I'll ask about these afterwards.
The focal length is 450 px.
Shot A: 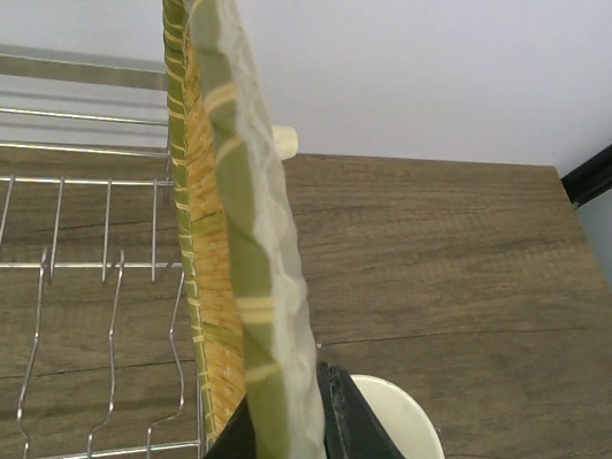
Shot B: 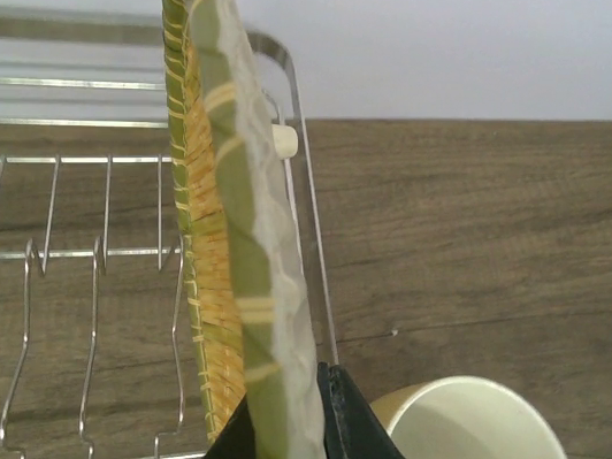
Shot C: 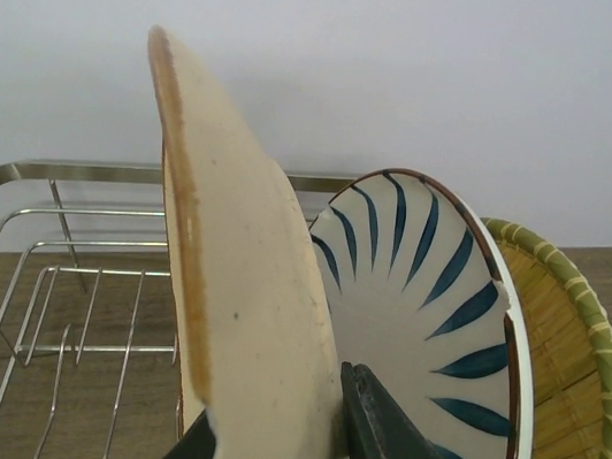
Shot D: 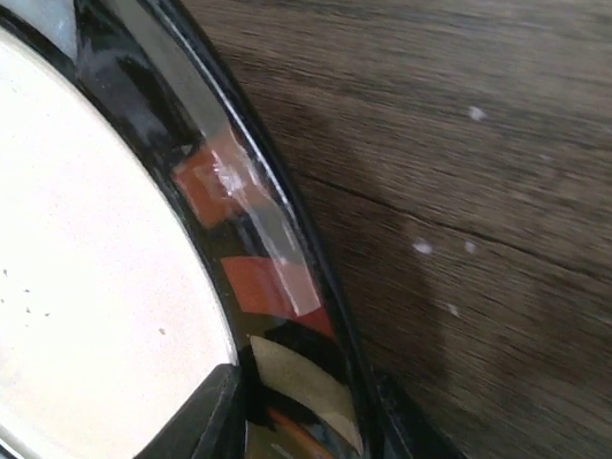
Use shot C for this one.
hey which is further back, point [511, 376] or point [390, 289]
Between point [511, 376] and point [390, 289], the greater distance from the camera belongs to point [390, 289].
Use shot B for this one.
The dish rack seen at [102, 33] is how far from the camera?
The distance from the camera to the dish rack seen at [102, 33] comes out to 8.2 in.
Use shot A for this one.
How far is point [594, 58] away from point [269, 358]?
The Euclidean distance from point [594, 58] to point [269, 358] measures 15.0 in.
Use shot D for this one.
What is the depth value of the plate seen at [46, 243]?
The depth of the plate seen at [46, 243] is 4.7 in.
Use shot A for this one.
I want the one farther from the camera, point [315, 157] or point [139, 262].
Between point [315, 157] and point [139, 262], the more distant from the lens is point [315, 157].
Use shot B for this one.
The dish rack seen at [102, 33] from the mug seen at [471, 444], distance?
The segment joining the dish rack seen at [102, 33] and the mug seen at [471, 444] has a length of 10.5 in.
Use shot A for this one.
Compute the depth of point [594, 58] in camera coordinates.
From where the picture was taken, point [594, 58] is about 13.3 in away.
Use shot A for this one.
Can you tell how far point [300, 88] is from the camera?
Looking through the camera, point [300, 88] is about 12.6 in away.
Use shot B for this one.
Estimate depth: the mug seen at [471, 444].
The camera is separated from the mug seen at [471, 444] by 8.7 in.
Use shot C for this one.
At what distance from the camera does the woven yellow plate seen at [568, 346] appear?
The woven yellow plate seen at [568, 346] sits 7.1 in from the camera.
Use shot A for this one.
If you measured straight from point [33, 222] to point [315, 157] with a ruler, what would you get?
The straight-line distance between point [33, 222] and point [315, 157] is 8.9 in.
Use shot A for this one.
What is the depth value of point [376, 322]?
The distance between the lens and point [376, 322] is 13.6 in.
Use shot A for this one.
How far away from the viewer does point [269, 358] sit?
The camera sees point [269, 358] at a depth of 2.4 in.
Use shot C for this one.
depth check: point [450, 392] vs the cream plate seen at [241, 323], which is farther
Of the two, point [450, 392] and the cream plate seen at [241, 323], the farther is point [450, 392].
